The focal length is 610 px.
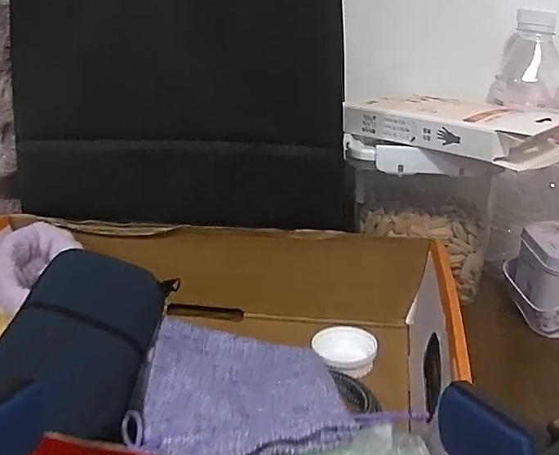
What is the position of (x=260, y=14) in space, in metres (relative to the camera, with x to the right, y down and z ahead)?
(-0.011, -0.141, 0.386)

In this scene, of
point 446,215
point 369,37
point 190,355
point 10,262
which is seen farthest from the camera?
point 369,37

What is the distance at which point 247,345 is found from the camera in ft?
1.154

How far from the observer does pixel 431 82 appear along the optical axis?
50.0 cm

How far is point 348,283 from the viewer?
0.420 metres

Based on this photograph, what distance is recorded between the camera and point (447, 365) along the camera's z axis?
0.283m

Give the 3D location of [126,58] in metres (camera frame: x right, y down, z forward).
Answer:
(-0.109, -0.122, 0.415)

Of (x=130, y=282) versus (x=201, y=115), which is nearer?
(x=130, y=282)

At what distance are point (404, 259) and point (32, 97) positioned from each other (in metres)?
0.302

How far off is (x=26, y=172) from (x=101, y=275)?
0.177 metres

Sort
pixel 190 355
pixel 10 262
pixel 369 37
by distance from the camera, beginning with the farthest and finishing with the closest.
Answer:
pixel 369 37 → pixel 10 262 → pixel 190 355

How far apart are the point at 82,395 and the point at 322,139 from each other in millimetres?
235

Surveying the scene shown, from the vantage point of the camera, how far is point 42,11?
0.411m

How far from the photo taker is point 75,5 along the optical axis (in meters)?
0.406

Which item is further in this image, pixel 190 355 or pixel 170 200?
pixel 170 200

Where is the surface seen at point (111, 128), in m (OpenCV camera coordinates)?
(-0.124, -0.074, 0.435)

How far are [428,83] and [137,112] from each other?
0.245 metres

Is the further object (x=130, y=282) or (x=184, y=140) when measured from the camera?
(x=184, y=140)

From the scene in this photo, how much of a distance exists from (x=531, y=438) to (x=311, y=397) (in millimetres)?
198

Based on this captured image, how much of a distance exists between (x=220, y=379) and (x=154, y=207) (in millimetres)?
178

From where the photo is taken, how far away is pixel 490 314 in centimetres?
44.3

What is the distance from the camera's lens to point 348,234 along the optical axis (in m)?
0.409

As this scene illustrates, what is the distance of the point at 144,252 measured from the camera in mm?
440
